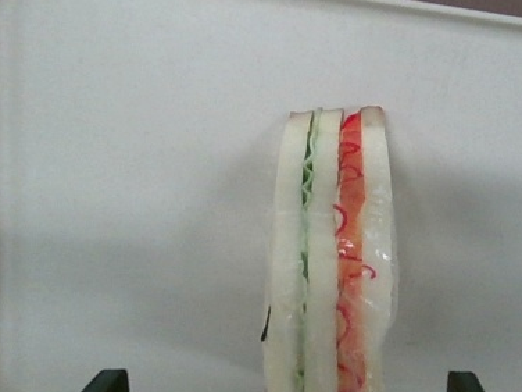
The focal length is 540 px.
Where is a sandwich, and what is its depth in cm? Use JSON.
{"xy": [332, 289], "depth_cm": 20.3}
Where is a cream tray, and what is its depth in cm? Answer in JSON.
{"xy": [108, 173], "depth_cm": 27.1}
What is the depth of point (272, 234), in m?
0.215
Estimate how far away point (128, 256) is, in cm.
28.2
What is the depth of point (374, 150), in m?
0.243
